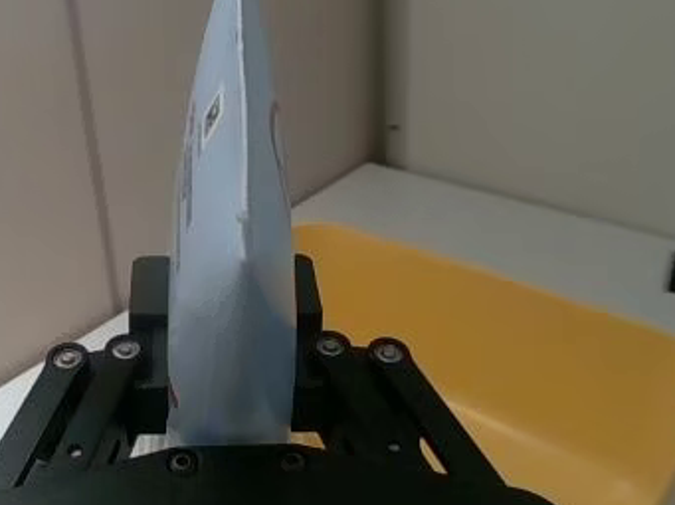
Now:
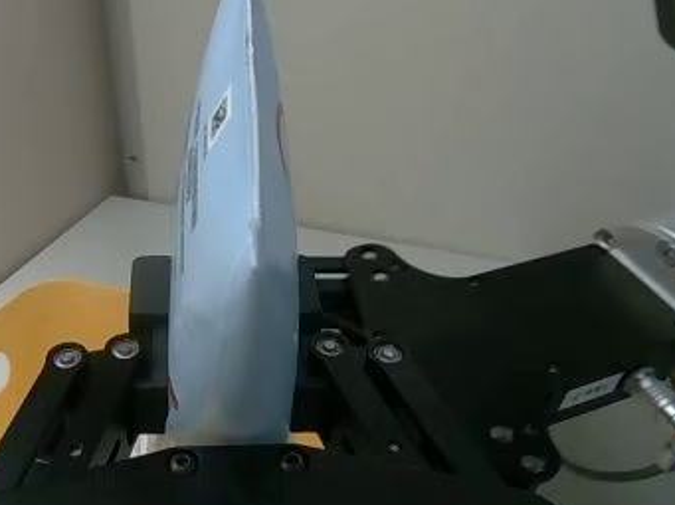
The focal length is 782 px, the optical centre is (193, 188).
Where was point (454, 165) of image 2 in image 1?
out of view
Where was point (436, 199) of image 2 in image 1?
out of view
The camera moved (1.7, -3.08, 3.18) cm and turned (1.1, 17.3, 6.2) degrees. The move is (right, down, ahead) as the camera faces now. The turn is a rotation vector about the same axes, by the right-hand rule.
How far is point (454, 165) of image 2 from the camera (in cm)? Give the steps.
In image 1: out of view, so can't triangulate
Depth by eye ~ 81.3 cm
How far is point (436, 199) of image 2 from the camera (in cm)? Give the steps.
In image 1: out of view, so can't triangulate
Depth by eye ~ 83.8 cm
